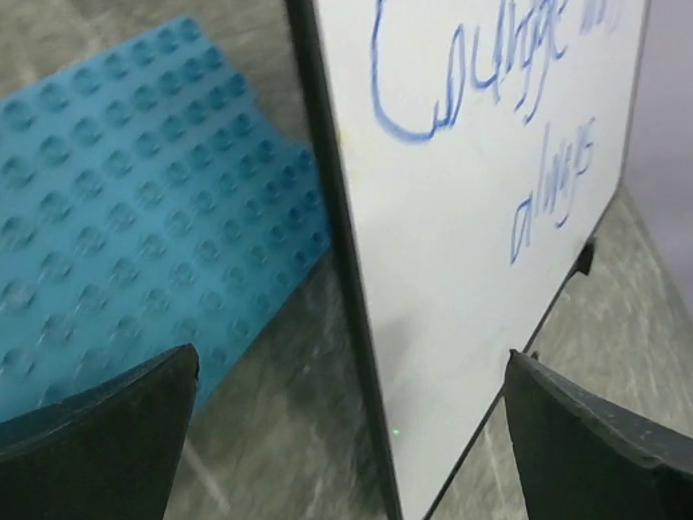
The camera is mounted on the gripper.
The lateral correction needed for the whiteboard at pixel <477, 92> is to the right.
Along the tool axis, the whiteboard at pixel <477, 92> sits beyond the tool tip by 0.099 meters.
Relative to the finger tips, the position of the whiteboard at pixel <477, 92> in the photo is higher.
